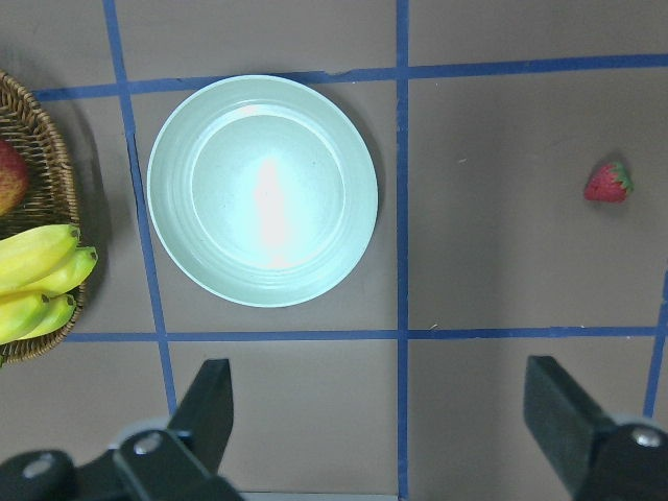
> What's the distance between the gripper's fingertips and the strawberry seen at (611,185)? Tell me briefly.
Estimated at 32.2cm.
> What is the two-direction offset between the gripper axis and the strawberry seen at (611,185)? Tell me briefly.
It's 19.9cm to the right and 4.1cm up.
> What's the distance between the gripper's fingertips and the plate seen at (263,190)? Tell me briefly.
Estimated at 29.6cm.
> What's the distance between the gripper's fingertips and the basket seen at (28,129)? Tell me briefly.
Estimated at 41.4cm.
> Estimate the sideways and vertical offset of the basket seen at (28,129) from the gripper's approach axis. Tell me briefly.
Move the gripper 29.1cm to the left and 8.6cm up.
